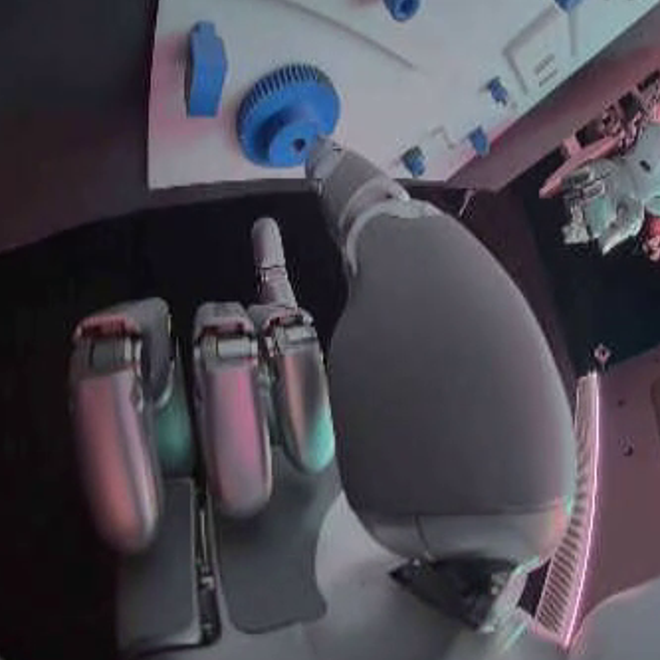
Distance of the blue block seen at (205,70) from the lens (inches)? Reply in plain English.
The camera is separated from the blue block seen at (205,70) by 2.6 inches.
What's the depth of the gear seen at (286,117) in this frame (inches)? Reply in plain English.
The distance between the lens and the gear seen at (286,117) is 4.6 inches.
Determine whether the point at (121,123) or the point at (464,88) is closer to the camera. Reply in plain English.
Comparing the point at (121,123) with the point at (464,88), the nearer to the camera is the point at (121,123).
